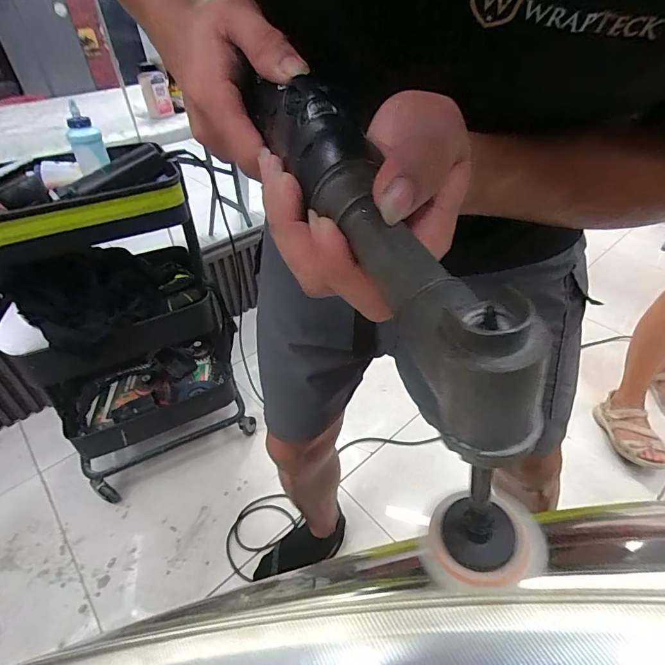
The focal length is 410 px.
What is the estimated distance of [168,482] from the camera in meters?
1.135

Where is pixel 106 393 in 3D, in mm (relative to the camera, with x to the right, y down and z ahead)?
(-653, 175, 1175)

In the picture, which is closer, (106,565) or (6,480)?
(106,565)

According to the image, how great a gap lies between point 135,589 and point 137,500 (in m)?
0.228

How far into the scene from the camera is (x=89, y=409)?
1.123m

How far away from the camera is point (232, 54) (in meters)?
0.237

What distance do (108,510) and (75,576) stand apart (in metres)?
0.160

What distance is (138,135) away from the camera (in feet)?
3.903

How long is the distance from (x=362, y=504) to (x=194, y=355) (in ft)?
2.131

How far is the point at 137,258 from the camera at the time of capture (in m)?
0.971

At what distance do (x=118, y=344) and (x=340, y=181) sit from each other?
0.773 meters

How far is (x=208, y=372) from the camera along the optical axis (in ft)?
4.040

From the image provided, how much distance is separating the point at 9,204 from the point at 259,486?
83.9 cm

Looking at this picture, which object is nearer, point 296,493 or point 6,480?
point 296,493

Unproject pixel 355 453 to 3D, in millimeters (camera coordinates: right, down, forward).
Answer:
(69, 356, 1198)

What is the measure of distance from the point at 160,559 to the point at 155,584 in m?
0.053

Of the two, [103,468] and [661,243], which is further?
[661,243]

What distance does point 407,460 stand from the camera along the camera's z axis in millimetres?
1169

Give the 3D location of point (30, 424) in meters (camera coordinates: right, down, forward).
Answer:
(-0.941, 0.287, 1.268)

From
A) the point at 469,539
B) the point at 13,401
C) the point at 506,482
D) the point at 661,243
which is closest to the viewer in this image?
the point at 469,539

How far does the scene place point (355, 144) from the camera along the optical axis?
0.602 feet

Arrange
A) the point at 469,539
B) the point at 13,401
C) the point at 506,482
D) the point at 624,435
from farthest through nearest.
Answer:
the point at 13,401 > the point at 624,435 > the point at 506,482 > the point at 469,539

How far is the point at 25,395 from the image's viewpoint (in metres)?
1.288
